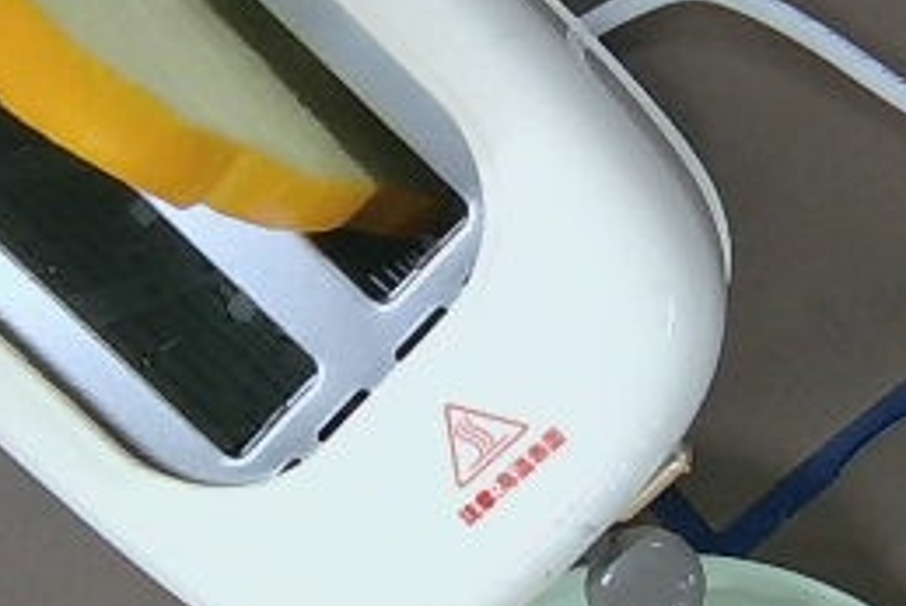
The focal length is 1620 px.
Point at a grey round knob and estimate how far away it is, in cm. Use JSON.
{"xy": [641, 572], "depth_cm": 32.7}
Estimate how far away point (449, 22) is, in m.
0.29
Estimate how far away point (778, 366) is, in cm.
45.1
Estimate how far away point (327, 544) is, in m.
0.31
